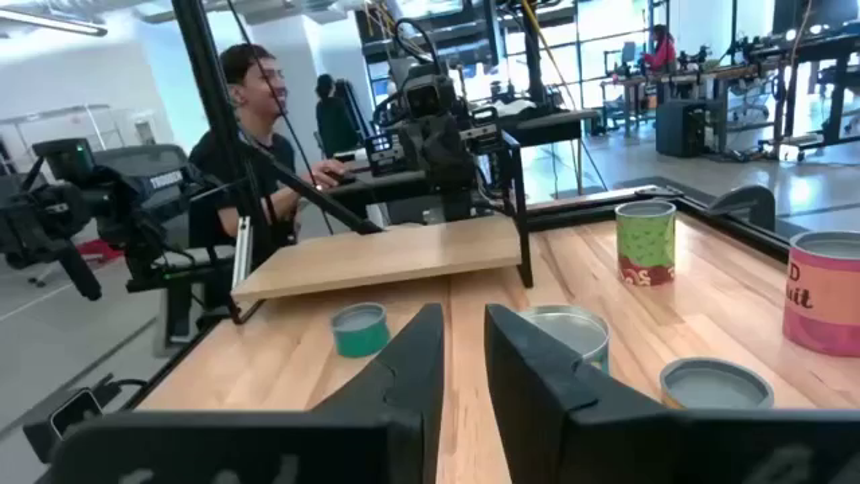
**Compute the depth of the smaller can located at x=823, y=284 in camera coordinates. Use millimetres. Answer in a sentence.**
From the lens, the smaller can located at x=823, y=284 is about 338 mm away.

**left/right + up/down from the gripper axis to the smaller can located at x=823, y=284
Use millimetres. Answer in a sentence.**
The alignment correction needed for the smaller can located at x=823, y=284 in the gripper's frame is 300 mm to the right and 91 mm down.

